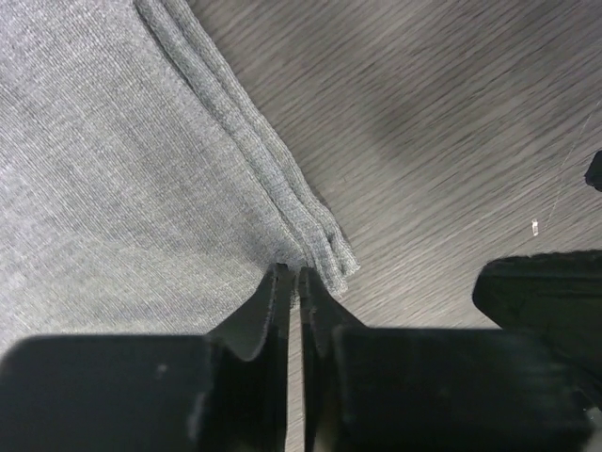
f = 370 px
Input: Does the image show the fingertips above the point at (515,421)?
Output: Yes
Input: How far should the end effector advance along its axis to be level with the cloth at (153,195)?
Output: Approx. 1.5 cm
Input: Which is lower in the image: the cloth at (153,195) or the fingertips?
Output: The fingertips
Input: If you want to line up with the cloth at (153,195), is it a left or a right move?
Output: Left
